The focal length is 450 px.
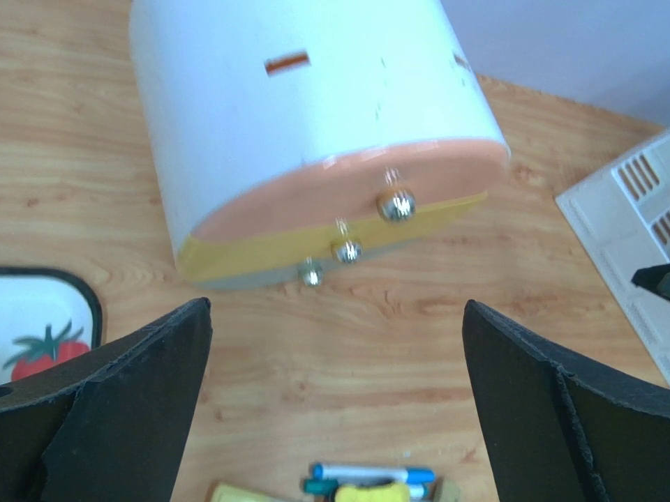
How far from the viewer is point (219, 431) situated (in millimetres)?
384

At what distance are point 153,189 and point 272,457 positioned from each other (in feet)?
0.875

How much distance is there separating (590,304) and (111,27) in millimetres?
654

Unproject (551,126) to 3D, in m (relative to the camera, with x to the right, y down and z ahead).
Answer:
(0.325, -0.187, 0.676)

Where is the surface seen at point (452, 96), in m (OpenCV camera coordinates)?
(0.064, -0.085, 0.248)

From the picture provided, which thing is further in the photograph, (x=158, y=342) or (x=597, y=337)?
(x=597, y=337)

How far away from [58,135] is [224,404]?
0.283m

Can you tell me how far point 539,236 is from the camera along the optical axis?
0.597 m

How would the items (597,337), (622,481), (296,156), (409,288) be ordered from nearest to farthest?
(622,481) < (296,156) < (409,288) < (597,337)

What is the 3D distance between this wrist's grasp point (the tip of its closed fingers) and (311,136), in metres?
0.101

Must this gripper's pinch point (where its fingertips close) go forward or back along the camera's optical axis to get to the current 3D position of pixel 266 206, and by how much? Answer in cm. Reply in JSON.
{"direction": "forward", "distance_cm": 8.1}

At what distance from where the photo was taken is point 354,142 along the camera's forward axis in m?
0.215

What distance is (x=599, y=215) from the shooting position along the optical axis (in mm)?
587

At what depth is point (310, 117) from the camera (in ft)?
0.716

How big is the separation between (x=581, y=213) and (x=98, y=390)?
65.0 centimetres

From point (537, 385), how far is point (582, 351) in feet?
1.816

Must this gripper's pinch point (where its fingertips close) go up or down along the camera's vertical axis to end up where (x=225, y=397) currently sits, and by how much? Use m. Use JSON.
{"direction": "down", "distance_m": 0.108}

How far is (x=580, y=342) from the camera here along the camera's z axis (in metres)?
0.568

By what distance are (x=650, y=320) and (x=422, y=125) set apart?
1.776 ft

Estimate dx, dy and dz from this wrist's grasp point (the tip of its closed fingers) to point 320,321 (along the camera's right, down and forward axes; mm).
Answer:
(-15, 49, 299)

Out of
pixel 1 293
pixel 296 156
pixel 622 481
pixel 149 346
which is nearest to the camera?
pixel 622 481

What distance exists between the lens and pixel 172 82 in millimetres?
256

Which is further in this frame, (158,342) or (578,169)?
(578,169)

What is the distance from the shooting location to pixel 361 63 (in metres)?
0.230

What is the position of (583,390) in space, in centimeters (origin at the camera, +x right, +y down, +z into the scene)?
(4.3, 2.4, 7.7)

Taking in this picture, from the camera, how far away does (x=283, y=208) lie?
0.238 metres

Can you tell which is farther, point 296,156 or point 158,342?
point 296,156
